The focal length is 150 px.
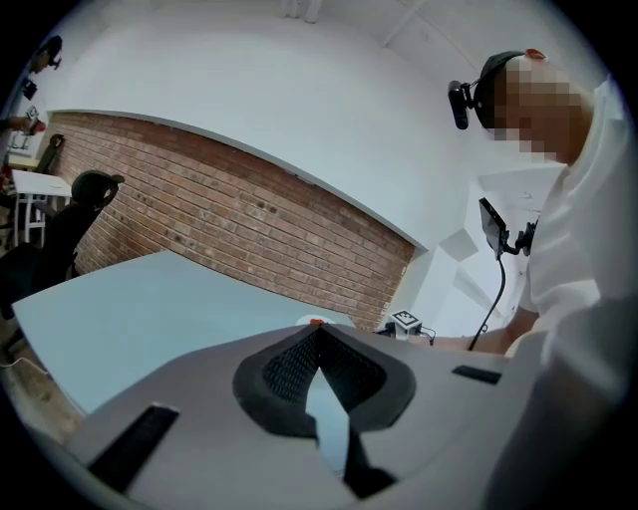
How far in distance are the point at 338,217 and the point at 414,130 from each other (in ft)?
2.89

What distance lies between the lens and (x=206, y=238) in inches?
28.62

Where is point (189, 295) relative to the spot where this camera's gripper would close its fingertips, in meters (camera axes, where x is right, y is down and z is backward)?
(-0.511, 0.115, -0.359)

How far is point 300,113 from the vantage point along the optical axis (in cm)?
61.9

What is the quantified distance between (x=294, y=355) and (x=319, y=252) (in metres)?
0.83

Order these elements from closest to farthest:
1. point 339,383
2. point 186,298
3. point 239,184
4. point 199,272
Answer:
point 339,383 → point 186,298 → point 199,272 → point 239,184

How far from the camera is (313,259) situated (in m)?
0.90

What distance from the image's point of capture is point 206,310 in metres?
0.45

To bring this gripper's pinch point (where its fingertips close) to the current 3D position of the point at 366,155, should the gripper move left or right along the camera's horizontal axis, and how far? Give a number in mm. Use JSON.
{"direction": "right", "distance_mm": 259}

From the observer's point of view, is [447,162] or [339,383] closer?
[339,383]

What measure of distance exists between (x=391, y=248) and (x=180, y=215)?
1.38 m

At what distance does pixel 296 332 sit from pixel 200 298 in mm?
615

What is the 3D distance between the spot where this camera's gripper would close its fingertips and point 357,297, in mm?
994

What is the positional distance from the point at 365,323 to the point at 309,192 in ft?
3.38

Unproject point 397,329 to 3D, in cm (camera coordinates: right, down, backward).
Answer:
(18.5, 18.3, -31.0)

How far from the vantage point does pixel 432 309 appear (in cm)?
100.8

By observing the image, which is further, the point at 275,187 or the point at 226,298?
the point at 275,187

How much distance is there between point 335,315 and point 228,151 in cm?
119.1

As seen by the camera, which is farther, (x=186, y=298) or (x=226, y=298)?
(x=226, y=298)

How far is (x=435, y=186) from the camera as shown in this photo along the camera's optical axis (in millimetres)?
902

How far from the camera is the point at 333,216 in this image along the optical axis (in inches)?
35.26

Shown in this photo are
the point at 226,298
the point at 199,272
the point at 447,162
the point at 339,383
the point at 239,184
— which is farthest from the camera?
the point at 447,162

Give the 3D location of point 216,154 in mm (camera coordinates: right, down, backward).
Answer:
(-578, -554, -667)

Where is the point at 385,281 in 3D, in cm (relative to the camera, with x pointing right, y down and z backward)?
(50.3, 22.1, -107.6)

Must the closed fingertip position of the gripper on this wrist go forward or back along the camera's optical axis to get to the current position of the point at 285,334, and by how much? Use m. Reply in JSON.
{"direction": "back", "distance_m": 0.019}

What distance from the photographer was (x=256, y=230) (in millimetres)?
796

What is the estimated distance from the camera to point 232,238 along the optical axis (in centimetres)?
76.7
